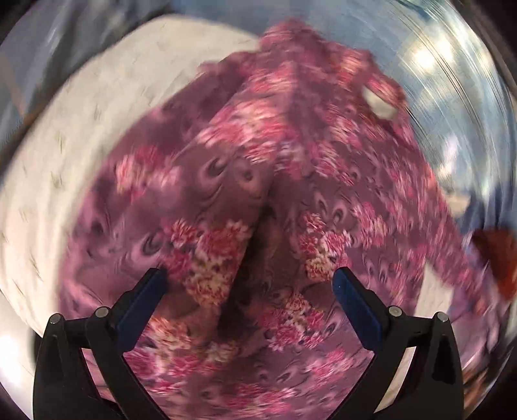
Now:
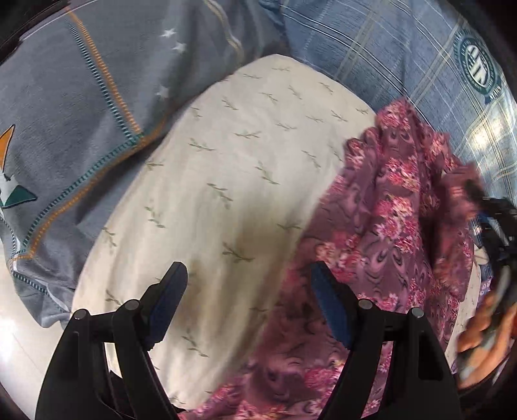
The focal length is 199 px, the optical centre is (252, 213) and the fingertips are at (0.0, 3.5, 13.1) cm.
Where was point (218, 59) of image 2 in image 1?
[95, 41]
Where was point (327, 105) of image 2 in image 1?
[194, 46]
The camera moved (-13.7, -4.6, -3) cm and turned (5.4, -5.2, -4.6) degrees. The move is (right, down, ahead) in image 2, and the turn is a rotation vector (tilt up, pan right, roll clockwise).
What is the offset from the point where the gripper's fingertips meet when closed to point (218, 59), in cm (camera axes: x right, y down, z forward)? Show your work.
Same point in image 1: (95, 41)
Lens distortion: too large to triangulate
Depth ≈ 18.1 cm
Right of the camera ≈ -4.1 cm
Down from the camera ≈ -18.3 cm
From the fingertips = (right, down, depth) − fingertips = (-4.1, -18.3, 18.1) − (0.0, 3.5, 13.1) = (-4.1, -21.8, 5.0) cm
Would the fingertips close on that exact spot? no
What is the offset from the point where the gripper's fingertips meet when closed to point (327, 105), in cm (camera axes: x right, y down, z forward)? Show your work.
Same point in image 1: (194, 46)
Lens distortion: too large to triangulate
Depth ≈ 21.4 cm
Right of the camera ≈ 9.6 cm
Down from the camera ≈ -13.7 cm
From the fingertips = (right, down, depth) − fingertips = (9.6, -13.7, 21.4) − (0.0, 3.5, 13.1) = (9.6, -17.2, 8.3) cm
Would the fingertips close on that exact spot? no
